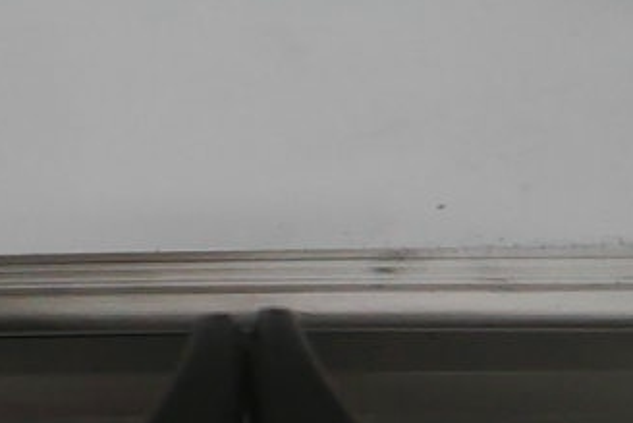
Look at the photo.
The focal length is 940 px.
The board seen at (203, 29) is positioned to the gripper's left.
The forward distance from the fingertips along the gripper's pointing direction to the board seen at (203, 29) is 16.2 cm.
